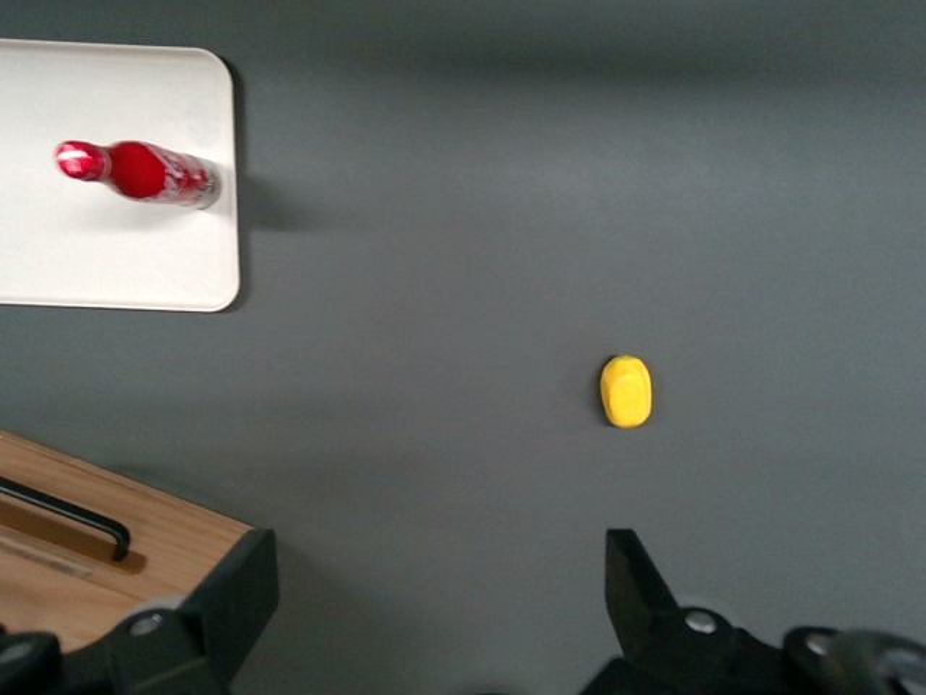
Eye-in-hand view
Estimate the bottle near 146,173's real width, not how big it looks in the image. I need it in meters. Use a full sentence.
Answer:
The bottle near 146,173 has a width of 0.049 m.
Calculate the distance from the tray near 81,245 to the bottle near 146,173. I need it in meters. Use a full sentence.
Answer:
The Euclidean distance from the tray near 81,245 to the bottle near 146,173 measures 0.203 m.
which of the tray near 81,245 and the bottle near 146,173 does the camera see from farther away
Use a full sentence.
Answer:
Between the tray near 81,245 and the bottle near 146,173, the greater distance from the camera belongs to the tray.
